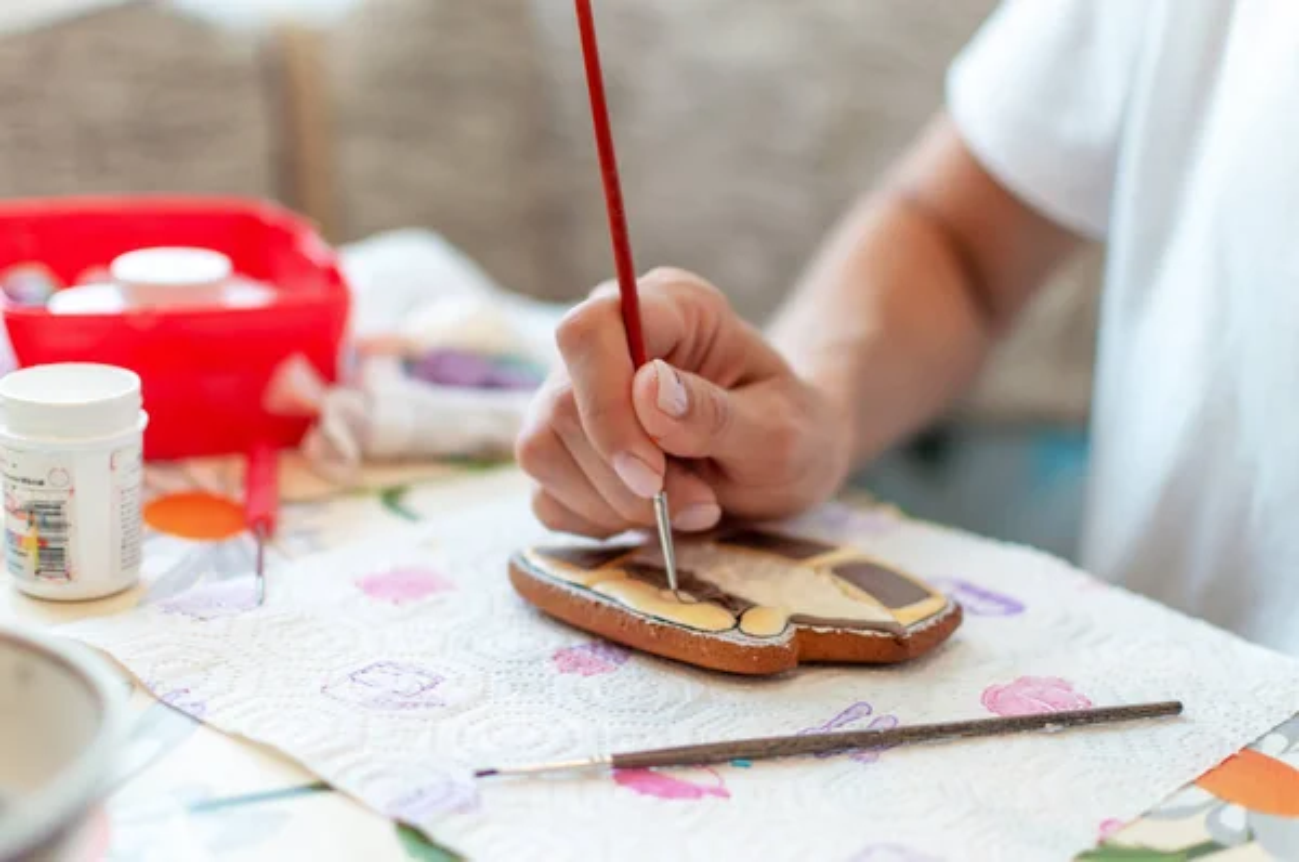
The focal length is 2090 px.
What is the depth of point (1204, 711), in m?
0.546
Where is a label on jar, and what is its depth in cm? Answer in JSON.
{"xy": [126, 505], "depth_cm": 57.2}
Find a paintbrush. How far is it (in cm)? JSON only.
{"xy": [845, 741], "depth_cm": 51.9}
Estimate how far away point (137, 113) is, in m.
0.949
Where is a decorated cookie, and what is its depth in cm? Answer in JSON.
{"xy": [741, 601], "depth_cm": 56.7}
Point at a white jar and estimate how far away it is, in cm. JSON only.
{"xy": [172, 276], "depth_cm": 67.9}
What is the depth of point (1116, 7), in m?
0.703
